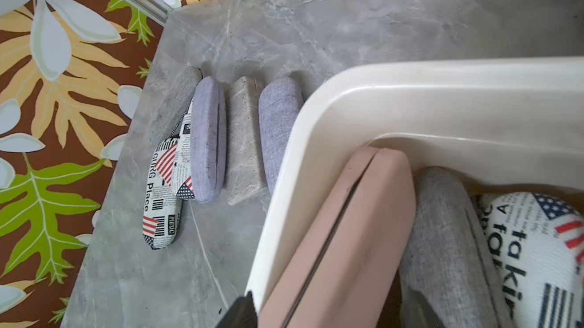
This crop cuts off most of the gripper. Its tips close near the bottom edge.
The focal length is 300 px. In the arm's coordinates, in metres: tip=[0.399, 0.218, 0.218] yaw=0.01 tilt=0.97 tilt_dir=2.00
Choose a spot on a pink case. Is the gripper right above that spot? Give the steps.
Pink case: at (332, 270)
Spot straight below the gripper: (441, 289)
Offset right in the picture ~ -0.021 m
Offset up in the picture ~ 0.013 m
Picture right, in the arm's axes = (cos(yaw), sin(yaw)) = (cos(0.01), sin(0.01)) = (1.000, 0.010)
Picture up, in the arm's axes = (-sin(yaw), cos(yaw)) = (-0.010, 1.000)
Move = offset right * picture right + offset up * picture up = -0.021 * (1.000, 0.010) + 0.013 * (-0.010, 1.000) = (-0.021, 0.013) m
Target = tip + move = (0.399, 0.218) + (-0.021, 0.013) = (0.378, 0.231) m
Length of the move = sqrt((-0.021)**2 + 0.013**2) = 0.025 m
Lined up (within 0.02 m)? 0.025 >= 0.02, so no
